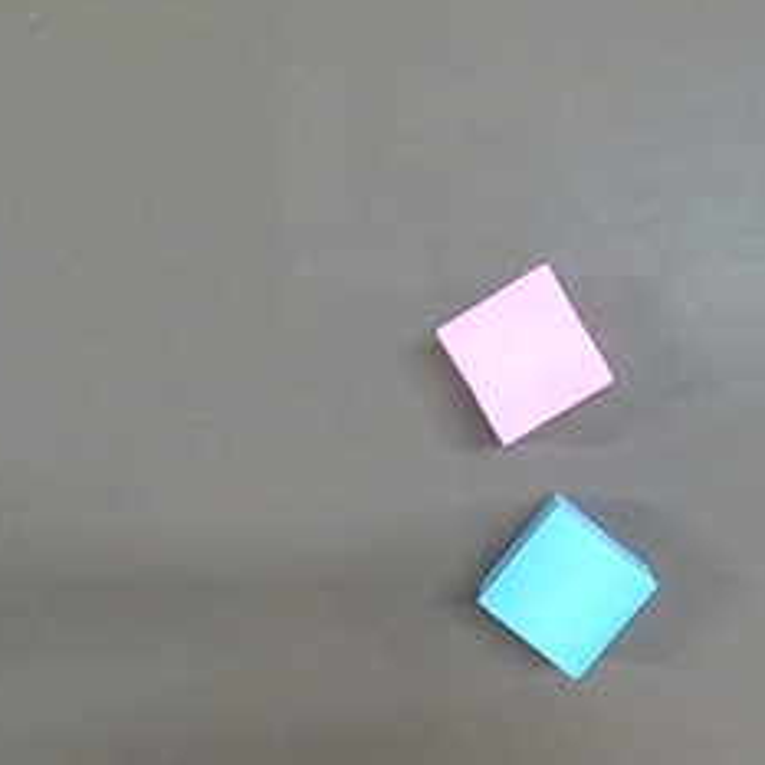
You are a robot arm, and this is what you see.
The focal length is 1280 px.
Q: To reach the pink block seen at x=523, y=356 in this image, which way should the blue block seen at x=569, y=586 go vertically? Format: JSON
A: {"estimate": "up"}
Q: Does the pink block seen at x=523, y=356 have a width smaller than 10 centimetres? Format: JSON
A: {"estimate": true}
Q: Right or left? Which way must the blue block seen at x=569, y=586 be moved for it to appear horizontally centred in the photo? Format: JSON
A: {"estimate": "left"}
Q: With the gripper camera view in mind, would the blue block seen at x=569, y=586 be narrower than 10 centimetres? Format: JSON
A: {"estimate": true}
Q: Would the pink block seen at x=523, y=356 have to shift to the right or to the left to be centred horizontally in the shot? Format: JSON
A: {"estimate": "left"}
